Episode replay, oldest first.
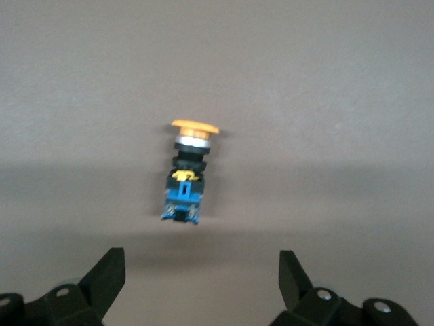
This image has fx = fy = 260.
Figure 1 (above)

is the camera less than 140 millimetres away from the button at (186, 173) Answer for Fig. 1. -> nope
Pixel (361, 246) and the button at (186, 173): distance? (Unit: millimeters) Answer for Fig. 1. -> 188 millimetres
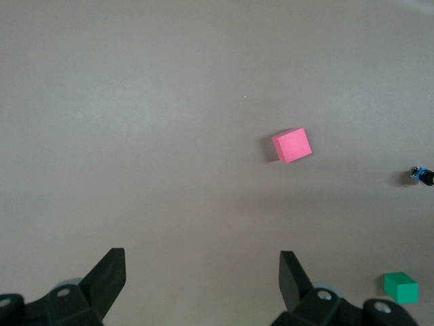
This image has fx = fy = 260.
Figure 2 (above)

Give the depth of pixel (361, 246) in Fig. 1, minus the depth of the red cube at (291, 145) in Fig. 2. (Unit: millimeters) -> -313 millimetres
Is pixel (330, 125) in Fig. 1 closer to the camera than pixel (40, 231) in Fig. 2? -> yep
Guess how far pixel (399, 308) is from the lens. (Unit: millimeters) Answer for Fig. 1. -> 96 millimetres
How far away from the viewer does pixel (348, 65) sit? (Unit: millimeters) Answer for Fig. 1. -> 238 millimetres
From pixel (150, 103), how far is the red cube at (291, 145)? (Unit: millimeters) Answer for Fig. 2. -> 335 millimetres
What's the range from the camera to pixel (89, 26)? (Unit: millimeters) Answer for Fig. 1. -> 217 millimetres
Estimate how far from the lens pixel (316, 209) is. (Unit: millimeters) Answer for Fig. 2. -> 649 millimetres
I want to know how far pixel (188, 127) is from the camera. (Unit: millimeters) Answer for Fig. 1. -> 198 millimetres
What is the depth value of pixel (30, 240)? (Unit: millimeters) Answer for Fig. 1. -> 229 millimetres
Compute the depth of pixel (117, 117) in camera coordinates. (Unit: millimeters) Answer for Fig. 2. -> 611 millimetres
